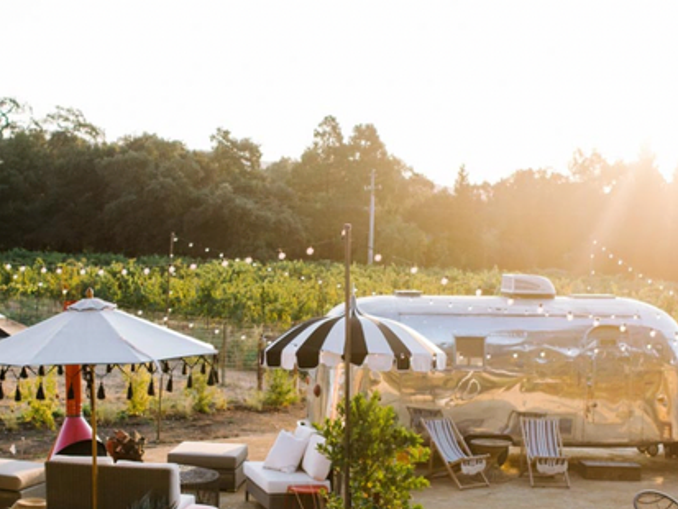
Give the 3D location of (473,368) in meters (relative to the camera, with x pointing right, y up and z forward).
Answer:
(1.92, -1.62, 13.73)

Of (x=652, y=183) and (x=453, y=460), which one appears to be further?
(x=652, y=183)

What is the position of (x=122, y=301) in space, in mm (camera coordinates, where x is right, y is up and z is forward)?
(-6224, -1364, 28367)

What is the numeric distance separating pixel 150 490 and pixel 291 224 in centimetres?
4117

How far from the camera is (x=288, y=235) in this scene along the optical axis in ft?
166

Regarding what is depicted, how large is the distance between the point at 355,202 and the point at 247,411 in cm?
3726

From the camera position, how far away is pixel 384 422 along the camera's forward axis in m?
6.01

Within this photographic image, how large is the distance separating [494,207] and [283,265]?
83.9 ft

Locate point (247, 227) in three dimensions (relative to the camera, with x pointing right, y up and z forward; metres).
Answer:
(-4.58, 1.33, 49.29)

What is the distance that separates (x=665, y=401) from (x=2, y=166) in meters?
48.0

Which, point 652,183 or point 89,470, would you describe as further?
point 652,183

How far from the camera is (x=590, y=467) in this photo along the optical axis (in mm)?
13362

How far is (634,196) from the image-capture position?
6559 cm

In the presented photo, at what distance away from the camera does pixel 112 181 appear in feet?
171

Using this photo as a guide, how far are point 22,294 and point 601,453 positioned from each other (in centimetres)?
2222

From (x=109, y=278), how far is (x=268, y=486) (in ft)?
63.8

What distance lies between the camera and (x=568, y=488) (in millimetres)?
12717

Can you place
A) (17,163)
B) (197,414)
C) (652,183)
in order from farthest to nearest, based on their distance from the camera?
(652,183) > (17,163) > (197,414)

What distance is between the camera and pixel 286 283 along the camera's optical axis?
87.3 feet

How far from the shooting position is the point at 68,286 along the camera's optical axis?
27.9 m

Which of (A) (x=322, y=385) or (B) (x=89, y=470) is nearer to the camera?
(B) (x=89, y=470)

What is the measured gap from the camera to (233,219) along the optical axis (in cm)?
4887

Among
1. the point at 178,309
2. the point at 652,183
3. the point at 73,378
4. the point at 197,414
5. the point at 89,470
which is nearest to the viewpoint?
the point at 89,470
